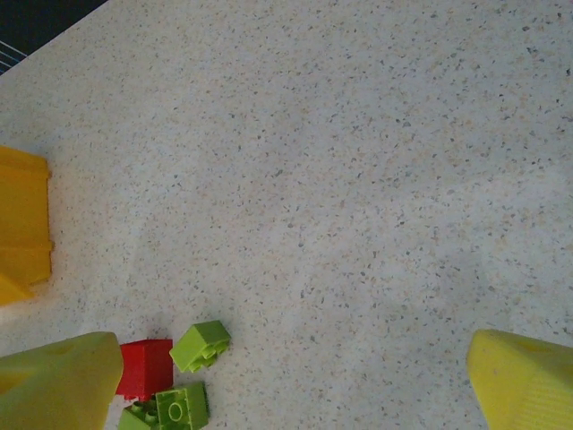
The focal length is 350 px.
the spot at (x=45, y=49) distance from lens	18 in
the red lego seen at (x=146, y=367) depth from viewpoint	11 in
camera-nearest of the spot at (x=414, y=330) and the spot at (x=245, y=179)	the spot at (x=414, y=330)
camera proximity the spot at (x=406, y=337) vs the spot at (x=163, y=139)	the spot at (x=406, y=337)
the spot at (x=480, y=288) depth (from camera)	8 in
